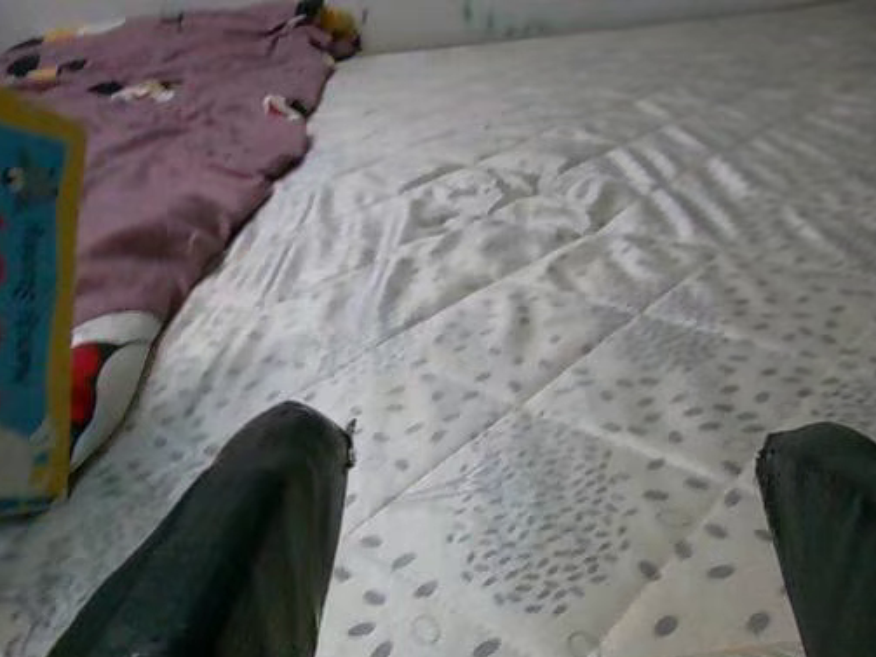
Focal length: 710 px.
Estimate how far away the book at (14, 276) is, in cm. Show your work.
Actual span ≈ 17.3 cm
Edge pixels: (14, 94), (14, 514)
Span in the image = 514 − 94 = 420 px
Distance from the camera = focal length × actual span ÷ span in the image = 710 × 17.3 ÷ 420 = 29.2 cm
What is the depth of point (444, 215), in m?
0.547
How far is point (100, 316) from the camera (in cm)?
37.7
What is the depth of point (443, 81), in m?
1.025
